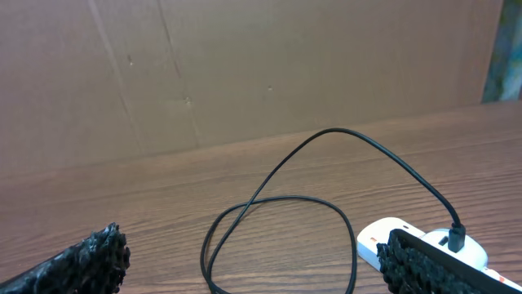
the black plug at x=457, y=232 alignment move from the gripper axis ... 0.164 m right, 0.084 m down
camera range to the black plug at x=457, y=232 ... 0.217 m
